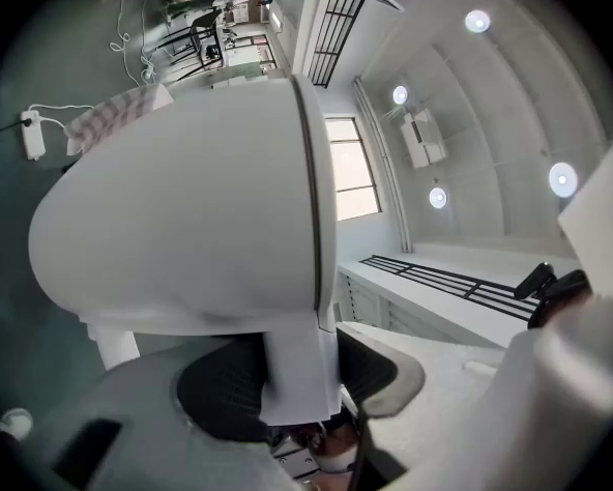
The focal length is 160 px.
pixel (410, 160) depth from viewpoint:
4.20m
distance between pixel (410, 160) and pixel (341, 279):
4.43m
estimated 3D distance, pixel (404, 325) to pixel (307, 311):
3.16m
